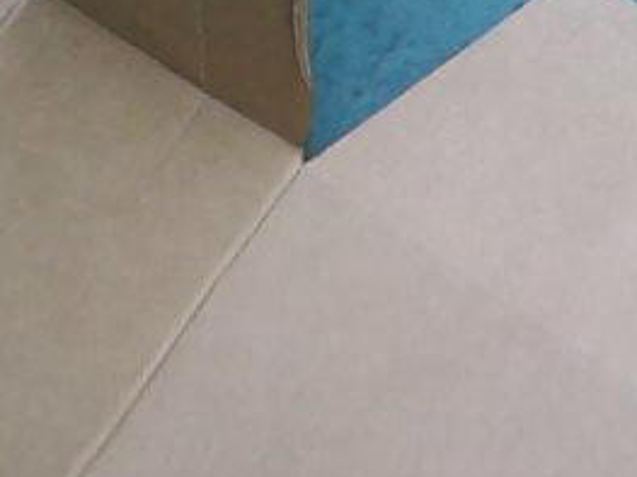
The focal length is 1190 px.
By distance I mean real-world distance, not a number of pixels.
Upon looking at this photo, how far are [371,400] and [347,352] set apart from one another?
0.052 ft

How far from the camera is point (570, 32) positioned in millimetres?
360

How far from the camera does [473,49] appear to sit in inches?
14.19

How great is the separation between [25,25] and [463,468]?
181 millimetres

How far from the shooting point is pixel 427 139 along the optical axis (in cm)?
35.6

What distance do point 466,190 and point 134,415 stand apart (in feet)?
0.38

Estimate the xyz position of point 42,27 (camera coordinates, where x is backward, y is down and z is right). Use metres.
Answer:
(-0.361, -0.061, -0.080)

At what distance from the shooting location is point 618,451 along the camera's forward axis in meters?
0.34

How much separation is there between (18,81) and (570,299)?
172mm

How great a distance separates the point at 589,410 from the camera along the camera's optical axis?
34.0 centimetres

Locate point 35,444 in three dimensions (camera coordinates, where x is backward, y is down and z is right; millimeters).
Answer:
(-336, 57, -78)

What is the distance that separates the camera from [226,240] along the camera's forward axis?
1.148 feet

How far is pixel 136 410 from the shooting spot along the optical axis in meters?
0.34

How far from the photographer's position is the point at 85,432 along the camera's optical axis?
0.34 m

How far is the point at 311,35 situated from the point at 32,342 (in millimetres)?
121

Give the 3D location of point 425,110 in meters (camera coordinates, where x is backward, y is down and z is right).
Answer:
(-0.357, -0.038, 0.032)

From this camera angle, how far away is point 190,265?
13.70 inches

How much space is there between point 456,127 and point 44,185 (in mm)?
120
